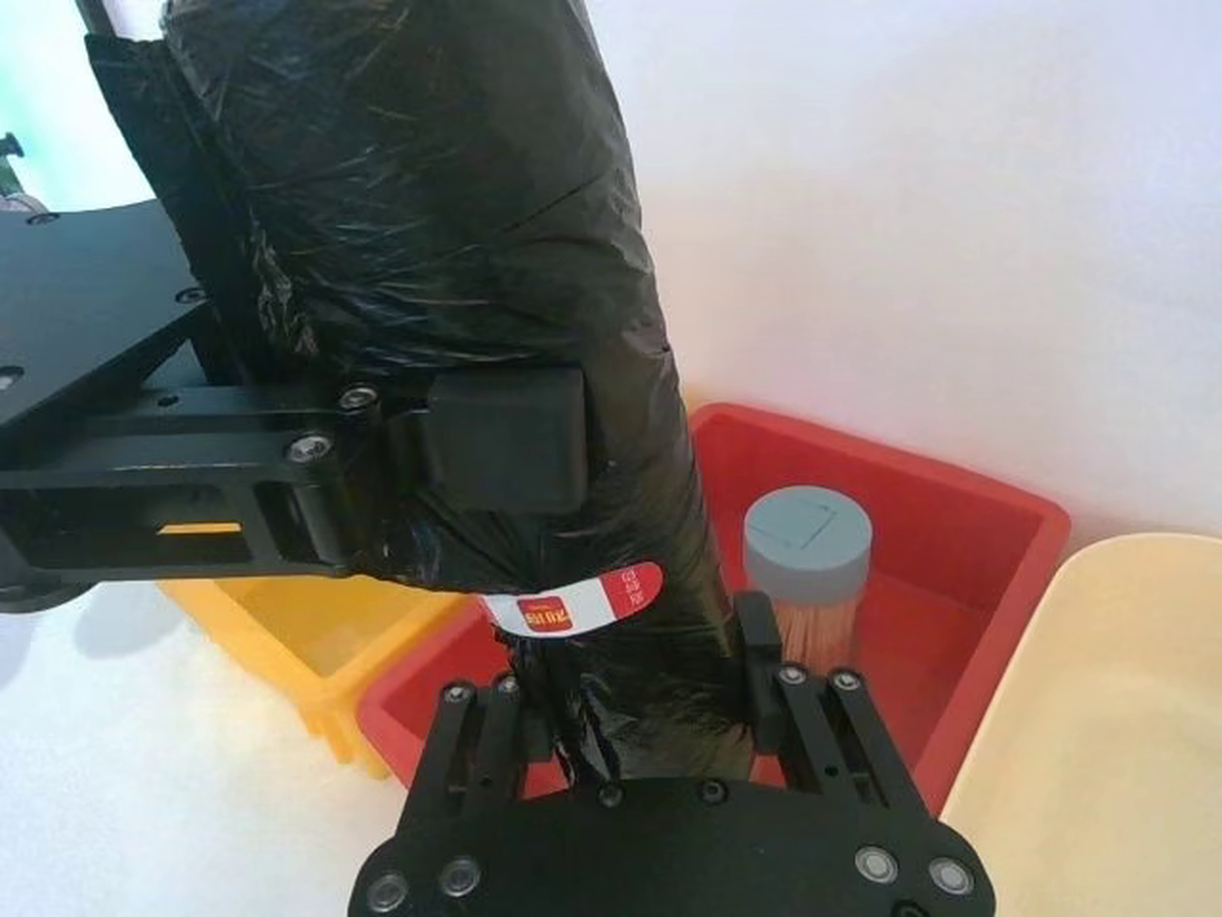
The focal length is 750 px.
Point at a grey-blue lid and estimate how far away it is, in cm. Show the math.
Pixel: (808, 535)
Endpoints: (745, 545), (869, 545)
Apparent size = 869 - 745 = 124 px
Physical size ~ 4.7 cm
Distance from the camera = focal length * physical size / apparent size = 750 * 4.7 / 124 = 28.4 cm
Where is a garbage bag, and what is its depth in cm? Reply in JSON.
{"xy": [426, 153], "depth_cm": 8.5}
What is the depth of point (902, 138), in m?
0.304
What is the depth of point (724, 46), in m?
0.332
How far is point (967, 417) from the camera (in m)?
0.345
